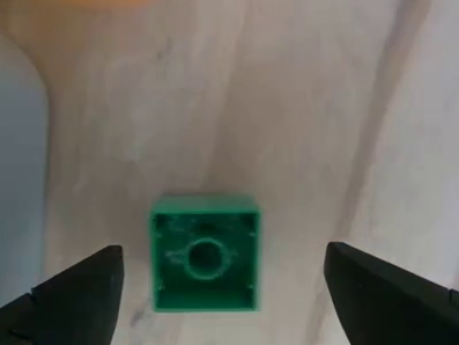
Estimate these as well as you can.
Measured sideways from the fingers, the position of the small green brick at (205, 256) is 0.5cm to the left.
